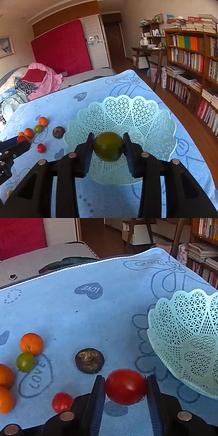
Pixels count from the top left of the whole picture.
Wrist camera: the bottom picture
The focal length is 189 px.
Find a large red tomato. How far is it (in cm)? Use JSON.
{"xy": [125, 387], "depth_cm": 11.7}
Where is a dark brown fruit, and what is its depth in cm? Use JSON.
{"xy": [89, 360], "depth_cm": 25.2}
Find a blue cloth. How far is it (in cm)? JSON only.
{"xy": [73, 320], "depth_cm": 34.2}
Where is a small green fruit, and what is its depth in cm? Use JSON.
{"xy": [26, 362], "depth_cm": 24.6}
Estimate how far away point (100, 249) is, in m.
2.980
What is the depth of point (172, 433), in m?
0.069
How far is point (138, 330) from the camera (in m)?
0.321
